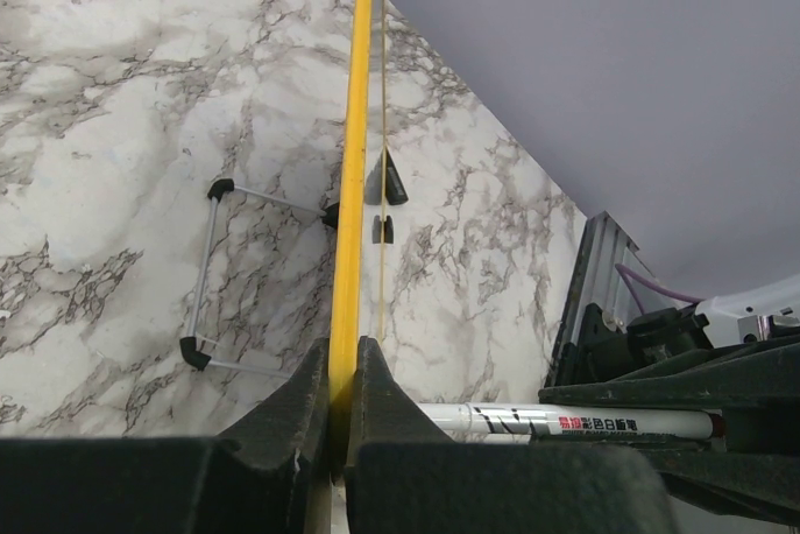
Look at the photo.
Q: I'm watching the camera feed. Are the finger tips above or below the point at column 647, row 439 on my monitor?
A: above
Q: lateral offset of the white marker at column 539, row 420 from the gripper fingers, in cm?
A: 6.1 cm right
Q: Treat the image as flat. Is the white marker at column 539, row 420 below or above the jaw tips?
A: below
